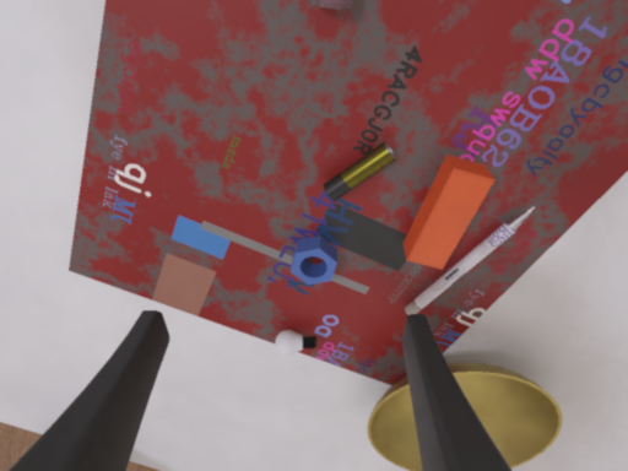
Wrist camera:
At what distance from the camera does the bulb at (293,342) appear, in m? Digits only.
0.355
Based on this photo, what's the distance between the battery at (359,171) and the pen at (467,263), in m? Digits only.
0.114
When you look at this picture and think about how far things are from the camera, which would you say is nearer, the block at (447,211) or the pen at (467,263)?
block
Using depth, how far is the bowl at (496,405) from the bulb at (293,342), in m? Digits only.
0.222
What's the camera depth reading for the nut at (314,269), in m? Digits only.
0.321
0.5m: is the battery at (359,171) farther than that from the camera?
no
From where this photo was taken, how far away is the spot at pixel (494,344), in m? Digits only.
0.366
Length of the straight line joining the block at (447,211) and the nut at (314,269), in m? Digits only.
0.112
